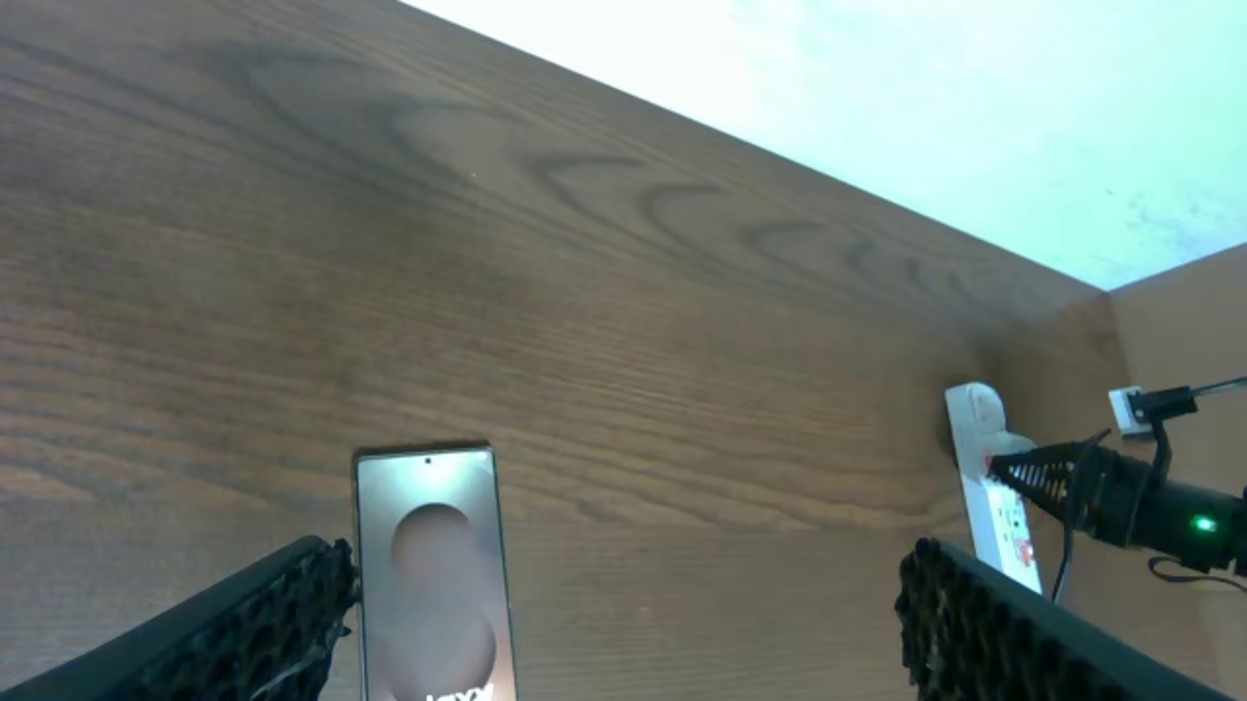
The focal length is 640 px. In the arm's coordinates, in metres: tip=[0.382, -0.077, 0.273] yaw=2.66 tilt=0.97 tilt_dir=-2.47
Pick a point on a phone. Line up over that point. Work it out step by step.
Phone: at (433, 583)
Going straight down, the gripper lands at: (338, 599)
Offset right in the picture ~ 0.045 m
Offset up in the picture ~ 0.009 m
Picture right, in the arm's axes = (cos(yaw), sin(yaw)) = (cos(2.66), sin(2.66)) = (-0.886, 0.463)
Picture up, in the arm's axes = (-sin(yaw), cos(yaw)) = (-0.463, -0.886)
Move = offset right * picture right + offset up * picture up = 0.045 * (-0.886, 0.463) + 0.009 * (-0.463, -0.886) = (-0.044, 0.013) m
New position = tip + move = (0.382, -0.077) + (-0.044, 0.013) = (0.338, -0.064) m
Length of the move = sqrt((-0.044)**2 + 0.013**2) = 0.046 m
Lined up to begin with (within 0.02 m)? 0.046 >= 0.02, so no
